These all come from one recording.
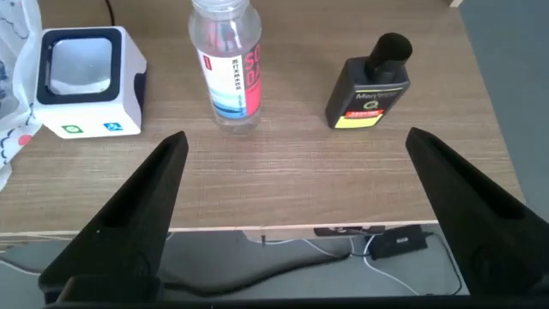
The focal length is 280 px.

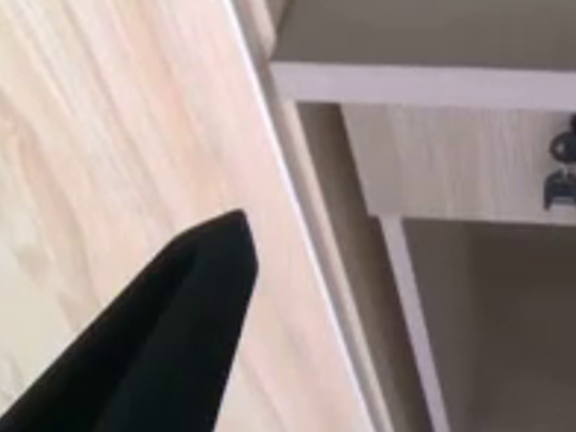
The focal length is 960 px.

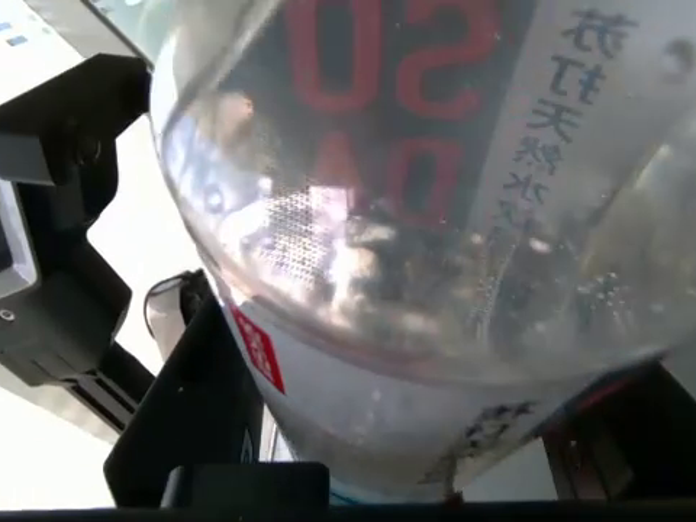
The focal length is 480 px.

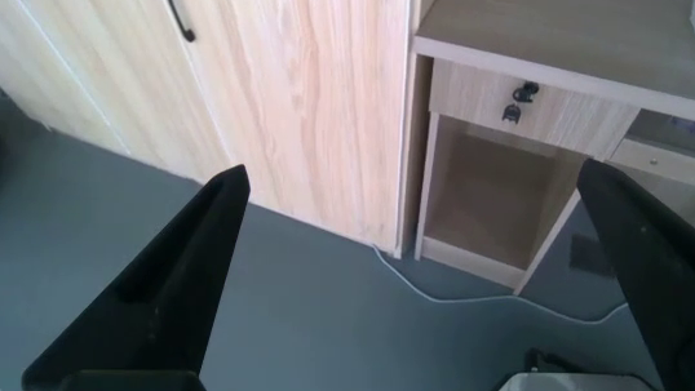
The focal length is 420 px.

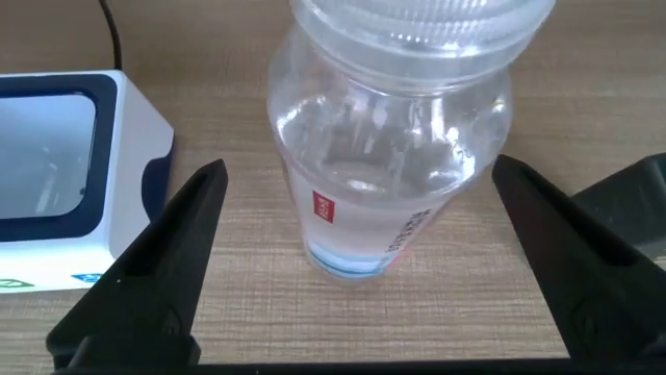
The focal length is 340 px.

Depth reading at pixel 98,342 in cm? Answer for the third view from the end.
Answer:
It's roughly 28.2 cm from the lens.
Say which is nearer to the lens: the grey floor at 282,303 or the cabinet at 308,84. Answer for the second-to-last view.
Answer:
Should be the cabinet.
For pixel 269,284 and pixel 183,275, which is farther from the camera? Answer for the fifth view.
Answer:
Pixel 269,284, it's more distant.
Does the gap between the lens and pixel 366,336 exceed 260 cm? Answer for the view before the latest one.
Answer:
No.
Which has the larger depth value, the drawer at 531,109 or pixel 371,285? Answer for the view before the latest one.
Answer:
The more distant is pixel 371,285.
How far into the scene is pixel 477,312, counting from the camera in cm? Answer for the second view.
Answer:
Somewhere near 103.4 cm.
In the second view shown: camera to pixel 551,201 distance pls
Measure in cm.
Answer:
Approximately 57.3 cm.
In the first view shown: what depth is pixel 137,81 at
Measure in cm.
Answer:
It's 34.3 cm away.
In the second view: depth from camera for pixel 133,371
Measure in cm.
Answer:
10.6 cm or so.
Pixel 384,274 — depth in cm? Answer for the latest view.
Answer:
It's about 21.1 cm away.
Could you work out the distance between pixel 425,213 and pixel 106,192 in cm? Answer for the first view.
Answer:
Straight line: 37.5 cm.
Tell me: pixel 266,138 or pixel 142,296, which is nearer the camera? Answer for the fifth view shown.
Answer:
I'd say pixel 142,296.
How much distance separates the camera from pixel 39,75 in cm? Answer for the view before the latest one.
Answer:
Pixel 39,75 sits about 113.7 cm away.
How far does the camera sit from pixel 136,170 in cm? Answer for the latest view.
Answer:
Roughly 18.9 cm.
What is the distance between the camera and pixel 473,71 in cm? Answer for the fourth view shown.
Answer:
I'd say 62.2 cm.
